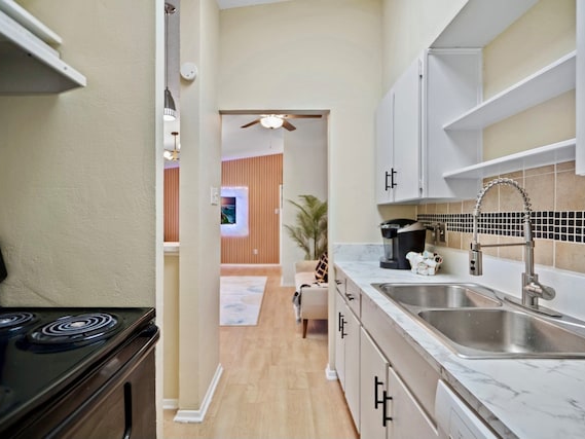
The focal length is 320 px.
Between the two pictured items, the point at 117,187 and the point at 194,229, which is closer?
the point at 117,187

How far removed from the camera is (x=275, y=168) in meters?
8.75

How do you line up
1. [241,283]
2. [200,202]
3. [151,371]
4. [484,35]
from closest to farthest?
[151,371] → [484,35] → [200,202] → [241,283]

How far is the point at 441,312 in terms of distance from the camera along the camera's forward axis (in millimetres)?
1236

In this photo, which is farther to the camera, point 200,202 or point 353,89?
point 353,89

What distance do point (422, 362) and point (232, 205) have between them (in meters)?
8.06

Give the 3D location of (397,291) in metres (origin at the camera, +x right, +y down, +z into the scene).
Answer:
(0.54, 0.37, 1.68)

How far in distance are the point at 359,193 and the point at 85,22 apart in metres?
1.99

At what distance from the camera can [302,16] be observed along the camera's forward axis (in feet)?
8.32

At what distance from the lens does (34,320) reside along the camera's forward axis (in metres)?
0.90

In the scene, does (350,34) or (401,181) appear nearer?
(401,181)

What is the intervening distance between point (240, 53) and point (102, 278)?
2.12 metres

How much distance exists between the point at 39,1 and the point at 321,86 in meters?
1.87

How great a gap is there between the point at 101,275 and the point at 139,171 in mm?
368

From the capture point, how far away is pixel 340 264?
2.38 metres

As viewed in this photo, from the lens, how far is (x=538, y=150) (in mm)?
1061

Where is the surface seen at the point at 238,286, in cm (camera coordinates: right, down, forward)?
(-103, 127, 602)

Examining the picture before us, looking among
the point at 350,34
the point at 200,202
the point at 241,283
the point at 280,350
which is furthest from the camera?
the point at 241,283

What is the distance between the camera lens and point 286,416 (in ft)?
6.62

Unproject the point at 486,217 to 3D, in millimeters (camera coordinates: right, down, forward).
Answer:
(991, -10, 1678)

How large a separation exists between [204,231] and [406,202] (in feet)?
4.51

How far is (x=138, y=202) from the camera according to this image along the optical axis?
105 cm

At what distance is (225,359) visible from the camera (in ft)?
9.24
